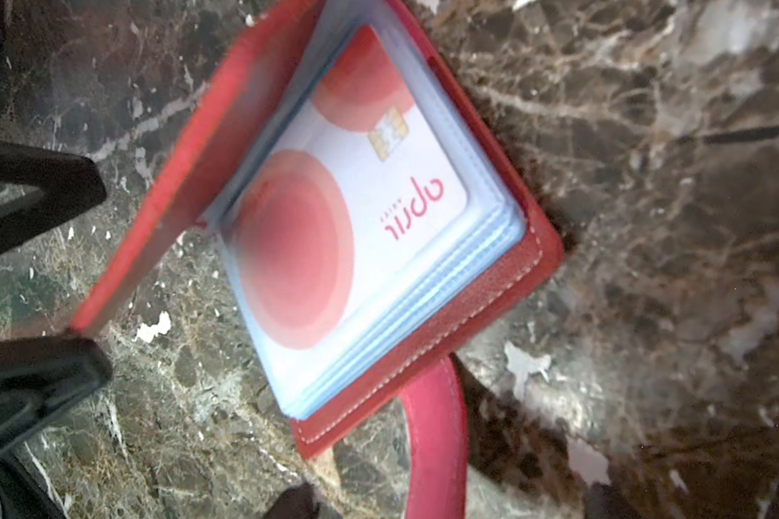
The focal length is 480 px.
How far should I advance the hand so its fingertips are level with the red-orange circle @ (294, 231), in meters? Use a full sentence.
In the pointing direction, the distance still to close between the jaws and the red-orange circle @ (294, 231) is 0.054 m.
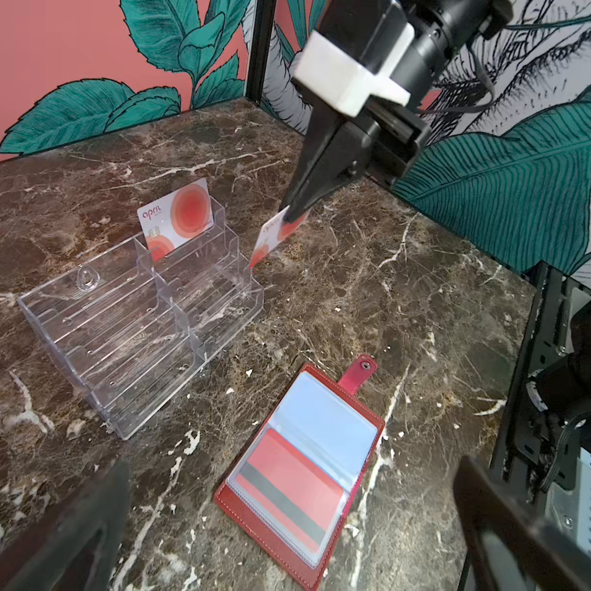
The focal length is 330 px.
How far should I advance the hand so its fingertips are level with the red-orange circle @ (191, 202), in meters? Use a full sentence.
In the pointing direction, the distance still to close between the jaws and the red-orange circle @ (191, 202) is 0.288 m.
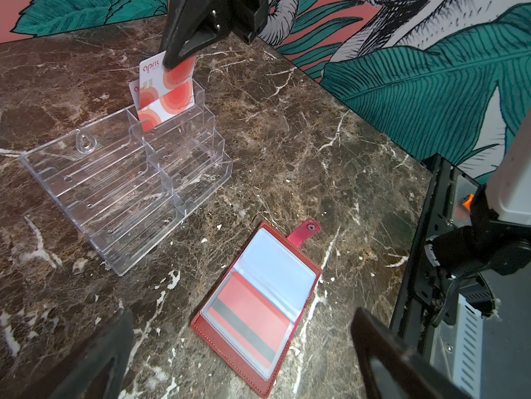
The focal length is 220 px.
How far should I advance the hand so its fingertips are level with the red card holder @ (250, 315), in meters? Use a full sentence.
In the pointing direction, the distance still to close between the jaws and the red card holder @ (250, 315) is 0.108 m.
